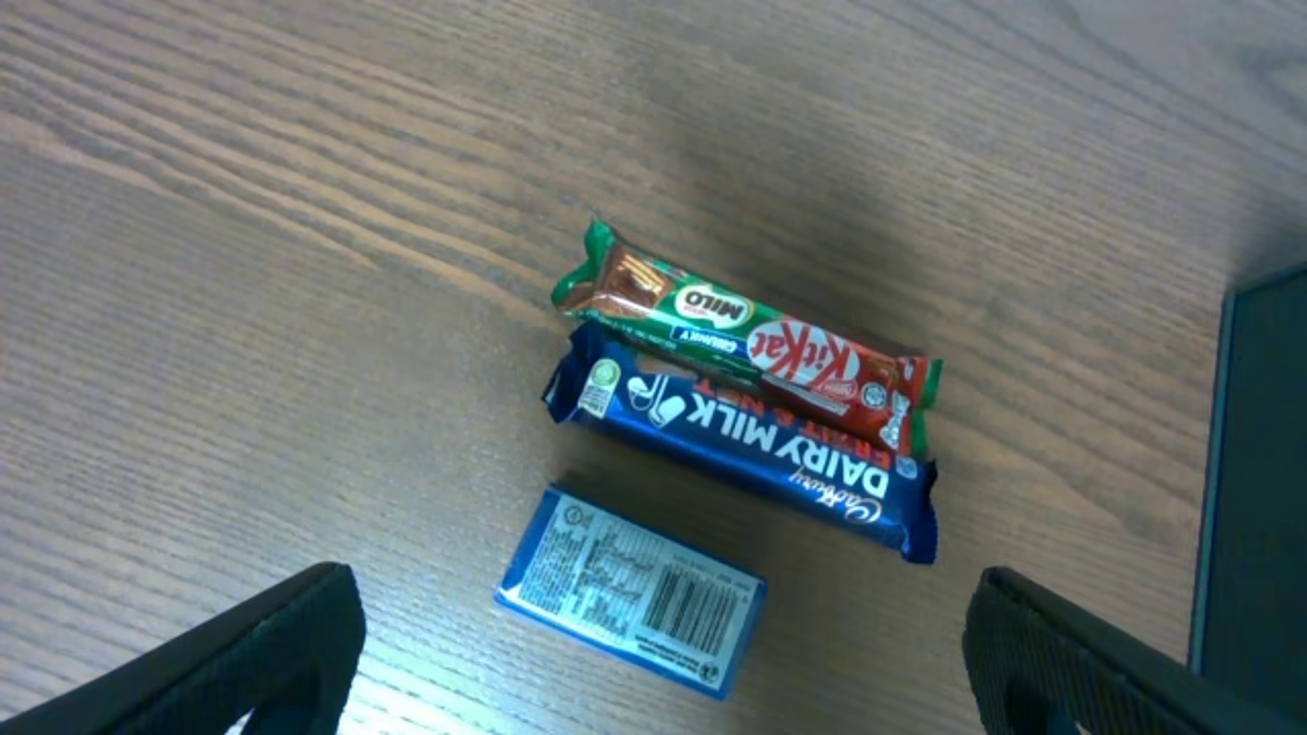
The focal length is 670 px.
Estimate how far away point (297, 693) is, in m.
0.083
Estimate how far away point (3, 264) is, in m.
0.224
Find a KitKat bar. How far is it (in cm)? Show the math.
Pixel: (864, 388)
Edge pixels: (579, 268), (924, 410)
Apparent span = √((924 − 579)² + (410 − 268)²) = 373 px
True span ≈ 13.3 cm
Distance from the camera = focal length × true span ÷ apparent span = 670 × 13.3 ÷ 373 = 23.9 cm
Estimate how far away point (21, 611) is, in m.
0.198
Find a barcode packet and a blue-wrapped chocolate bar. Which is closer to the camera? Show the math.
Barcode packet: at (646, 599), depth ≈ 20.1 cm
Blue-wrapped chocolate bar: at (615, 390), depth ≈ 22.3 cm
Depths: 20.1 < 22.3
Closer to the camera: barcode packet
